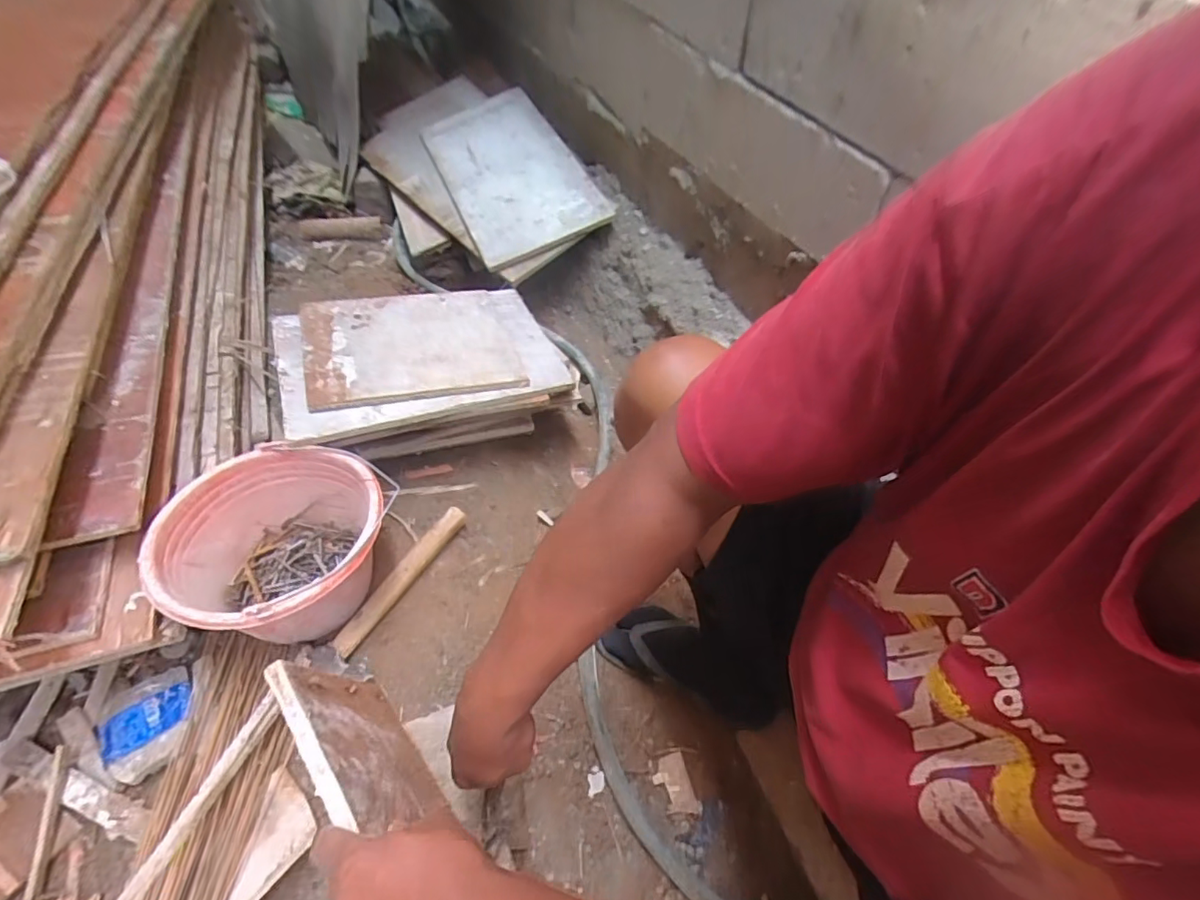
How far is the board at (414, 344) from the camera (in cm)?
85.9
